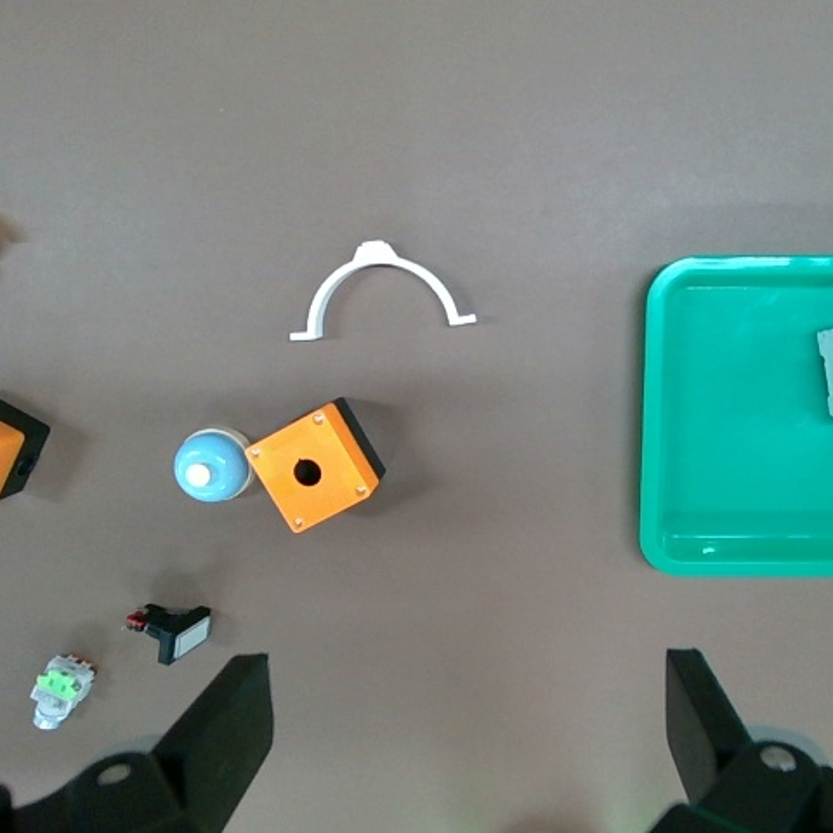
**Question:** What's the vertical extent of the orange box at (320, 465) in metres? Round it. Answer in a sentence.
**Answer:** As it sits, the orange box at (320, 465) is 0.07 m tall.

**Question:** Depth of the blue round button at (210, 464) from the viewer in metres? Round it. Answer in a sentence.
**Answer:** The blue round button at (210, 464) appears at a camera distance of 0.55 m.

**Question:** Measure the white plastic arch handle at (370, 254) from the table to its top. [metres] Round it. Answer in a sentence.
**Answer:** As it sits, the white plastic arch handle at (370, 254) is 0.02 m tall.

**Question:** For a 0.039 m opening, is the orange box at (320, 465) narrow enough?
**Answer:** Nope.

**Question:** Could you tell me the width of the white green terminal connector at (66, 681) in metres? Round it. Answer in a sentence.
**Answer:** In reality, the white green terminal connector at (66, 681) is 0.04 m wide.

